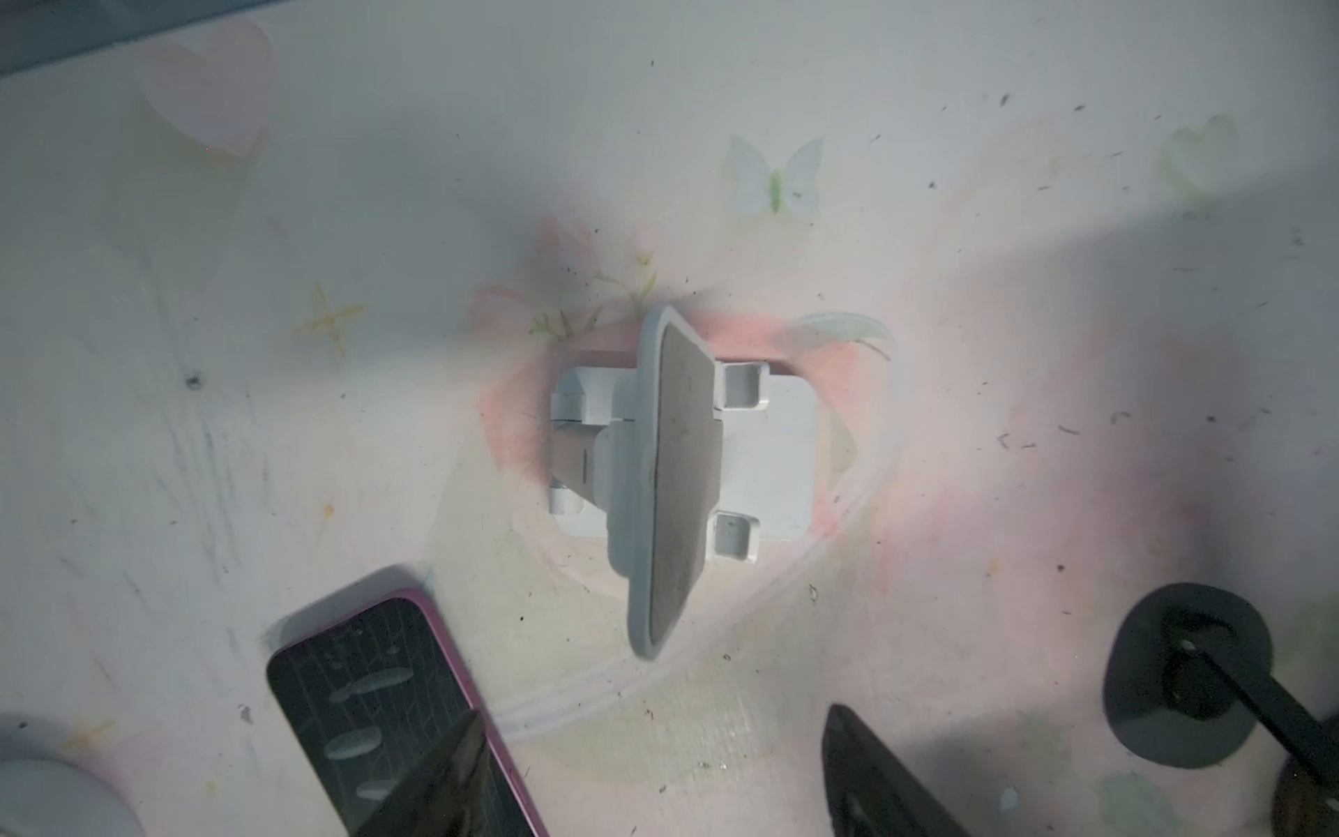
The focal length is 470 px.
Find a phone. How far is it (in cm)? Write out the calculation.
Position in the image: (374, 690)
Edge pixels: (324, 787), (483, 707)
Apparent span = sqrt((483 - 324)**2 + (787 - 707)**2) = 178 px
Physical span ~ 7.3 cm
Distance from the camera = focal length * physical span / apparent span = 470 * 7.3 / 178 = 19.3 cm
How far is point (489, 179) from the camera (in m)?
0.198
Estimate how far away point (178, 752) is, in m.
0.205
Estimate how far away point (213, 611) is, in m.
0.203
